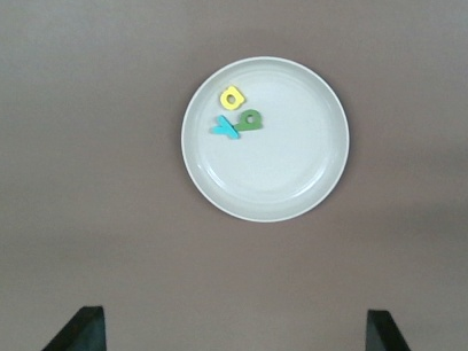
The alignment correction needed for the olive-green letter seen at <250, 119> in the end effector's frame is 1 cm to the left and 6 cm up.
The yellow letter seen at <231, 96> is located 39 cm from the end effector's fingertips.
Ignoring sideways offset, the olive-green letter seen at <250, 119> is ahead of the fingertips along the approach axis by 39 cm.
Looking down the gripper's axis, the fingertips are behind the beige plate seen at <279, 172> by 39 cm.
